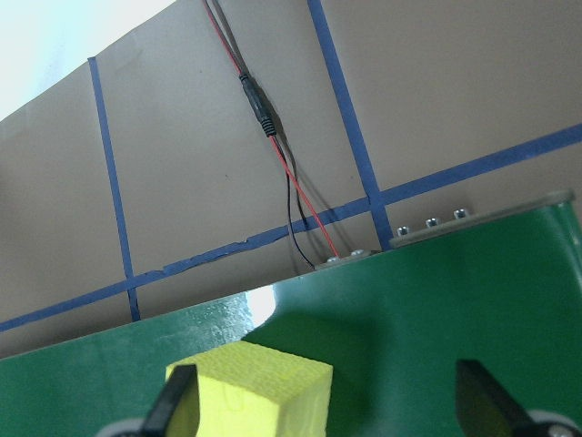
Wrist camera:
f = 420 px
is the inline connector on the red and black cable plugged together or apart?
The connector is plugged together.
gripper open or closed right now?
It's open.
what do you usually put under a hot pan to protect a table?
A trivet.
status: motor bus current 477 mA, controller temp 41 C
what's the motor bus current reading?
The motor bus current is 477 mA.
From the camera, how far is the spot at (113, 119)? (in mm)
The camera depth at the spot at (113, 119) is 412 millimeters.
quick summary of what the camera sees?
A yellow-green block sits on a shiny green surface between dark gripper tips, with a red and black cable running over a tan surface marked with blue lines behind it.
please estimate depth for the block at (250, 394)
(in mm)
The block at (250, 394) sits 181 millimeters from the camera.
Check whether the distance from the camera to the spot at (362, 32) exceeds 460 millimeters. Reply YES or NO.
NO
